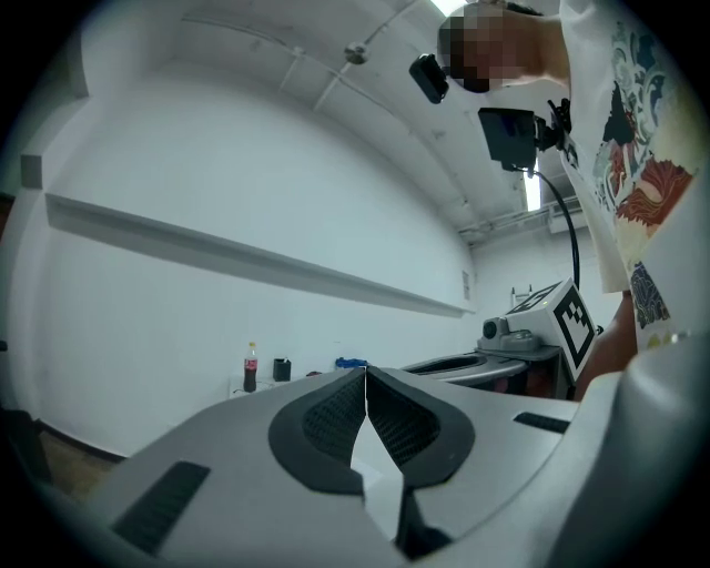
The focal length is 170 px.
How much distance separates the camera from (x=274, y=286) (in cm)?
103.8

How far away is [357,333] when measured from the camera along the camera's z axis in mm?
1411

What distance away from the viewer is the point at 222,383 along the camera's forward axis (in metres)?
0.731

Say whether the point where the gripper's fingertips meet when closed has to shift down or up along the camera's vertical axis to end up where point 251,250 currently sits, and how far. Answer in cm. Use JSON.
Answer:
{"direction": "up", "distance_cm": 25.5}

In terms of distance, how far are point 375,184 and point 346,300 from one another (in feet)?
4.125

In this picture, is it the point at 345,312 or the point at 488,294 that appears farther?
the point at 488,294

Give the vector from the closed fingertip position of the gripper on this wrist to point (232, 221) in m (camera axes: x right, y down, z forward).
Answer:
(-0.723, -0.405, 0.668)

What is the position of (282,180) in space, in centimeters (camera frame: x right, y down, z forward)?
(-54.1, -72.6, 100.4)

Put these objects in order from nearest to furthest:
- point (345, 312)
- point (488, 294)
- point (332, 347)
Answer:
point (332, 347)
point (345, 312)
point (488, 294)

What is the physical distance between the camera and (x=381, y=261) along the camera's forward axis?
4.923 feet

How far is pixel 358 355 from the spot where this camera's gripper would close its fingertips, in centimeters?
138.7

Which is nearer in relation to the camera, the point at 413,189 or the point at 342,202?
the point at 342,202

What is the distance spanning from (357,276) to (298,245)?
0.499 metres

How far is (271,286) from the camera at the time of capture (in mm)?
1023

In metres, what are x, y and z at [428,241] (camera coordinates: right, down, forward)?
(0.954, -0.592, 2.195)

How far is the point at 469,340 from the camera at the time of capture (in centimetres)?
304.8

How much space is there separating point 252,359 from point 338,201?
126.3 centimetres

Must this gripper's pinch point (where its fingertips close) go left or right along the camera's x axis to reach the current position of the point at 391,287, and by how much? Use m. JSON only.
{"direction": "right", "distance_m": 0.283}

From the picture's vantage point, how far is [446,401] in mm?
62

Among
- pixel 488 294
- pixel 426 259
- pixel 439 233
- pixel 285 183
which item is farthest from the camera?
pixel 488 294

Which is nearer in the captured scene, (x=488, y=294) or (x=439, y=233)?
(x=439, y=233)

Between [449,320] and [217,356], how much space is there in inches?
117.65

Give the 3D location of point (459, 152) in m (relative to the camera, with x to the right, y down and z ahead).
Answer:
(1.392, -1.837, 1.780)

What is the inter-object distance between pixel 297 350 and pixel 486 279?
3.982m

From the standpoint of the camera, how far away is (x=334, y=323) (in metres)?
1.283

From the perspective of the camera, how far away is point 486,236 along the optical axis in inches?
125.90

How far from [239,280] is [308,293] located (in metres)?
0.478
